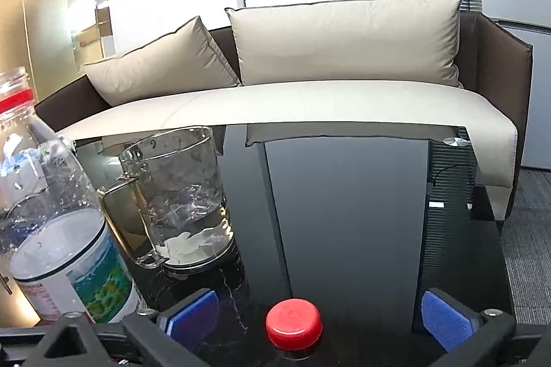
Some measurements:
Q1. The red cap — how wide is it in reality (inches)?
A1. 1.4 inches

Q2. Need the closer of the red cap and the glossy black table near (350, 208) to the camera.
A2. The red cap

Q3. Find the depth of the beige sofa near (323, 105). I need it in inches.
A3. 33.5 inches

